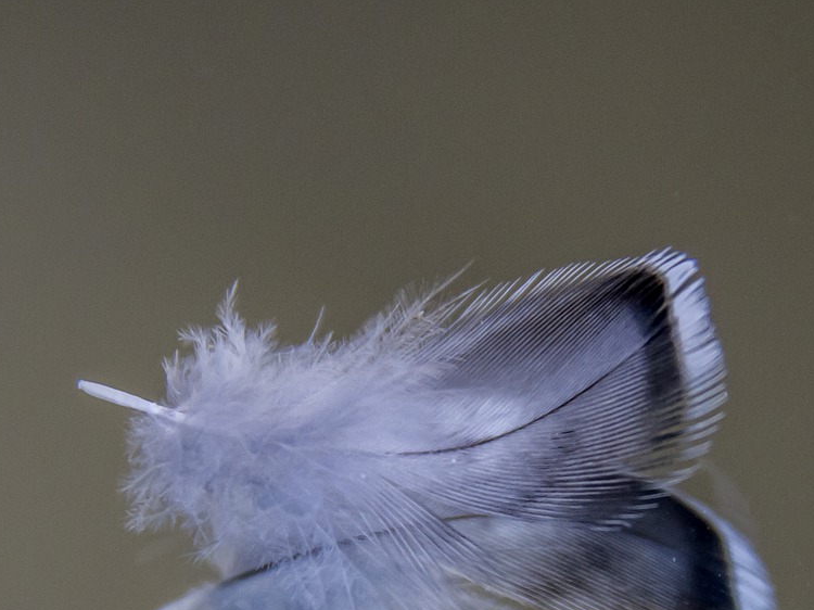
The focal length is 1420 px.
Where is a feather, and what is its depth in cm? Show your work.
Location: (452, 495)
Edges: (135, 529), (697, 461)
Span in pixels = √((697 - 135)² + (529 - 461)²) = 566 px
Real span ≈ 3.8 cm
Distance from the camera = focal length × real span / span in pixels = 1420 × 3.8 / 566 = 9.5 cm
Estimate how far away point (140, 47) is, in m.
0.10
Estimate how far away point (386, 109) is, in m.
0.10
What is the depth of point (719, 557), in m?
0.10
